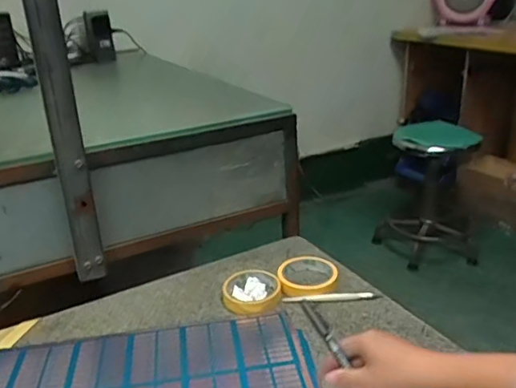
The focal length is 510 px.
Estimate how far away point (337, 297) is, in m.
0.78
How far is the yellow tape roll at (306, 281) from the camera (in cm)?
83.4
